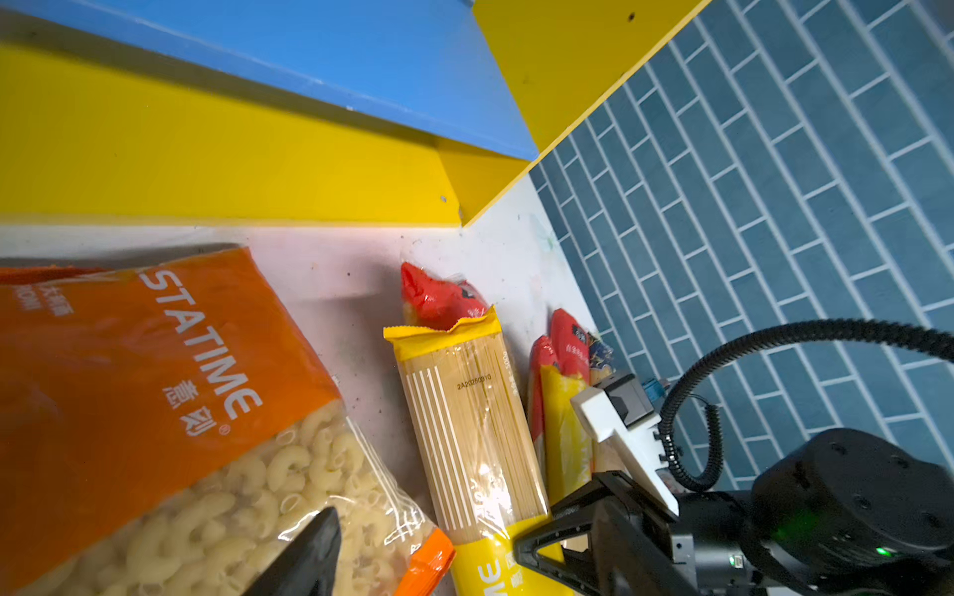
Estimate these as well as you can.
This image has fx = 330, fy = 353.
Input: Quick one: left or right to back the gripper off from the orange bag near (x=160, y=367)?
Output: Right.
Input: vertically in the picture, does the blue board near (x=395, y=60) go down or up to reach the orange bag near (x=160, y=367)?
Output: Down.
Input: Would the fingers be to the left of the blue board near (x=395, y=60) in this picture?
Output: No.
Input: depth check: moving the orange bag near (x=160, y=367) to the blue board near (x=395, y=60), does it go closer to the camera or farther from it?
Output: Farther.
